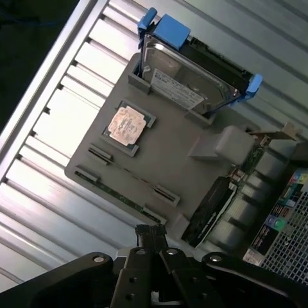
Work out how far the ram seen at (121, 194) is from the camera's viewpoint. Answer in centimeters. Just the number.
35.7
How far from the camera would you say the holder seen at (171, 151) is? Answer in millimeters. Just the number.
365
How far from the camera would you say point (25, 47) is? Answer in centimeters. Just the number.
115.2
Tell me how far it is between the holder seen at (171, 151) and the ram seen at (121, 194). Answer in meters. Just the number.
0.095
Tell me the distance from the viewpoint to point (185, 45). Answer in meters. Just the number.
0.219
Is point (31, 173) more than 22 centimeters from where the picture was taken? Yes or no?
yes
